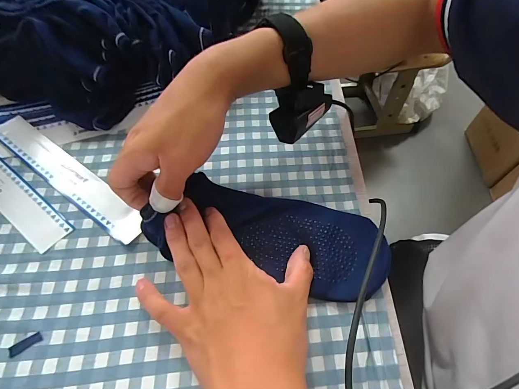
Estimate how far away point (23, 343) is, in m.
0.231
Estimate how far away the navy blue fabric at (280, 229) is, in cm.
27.6
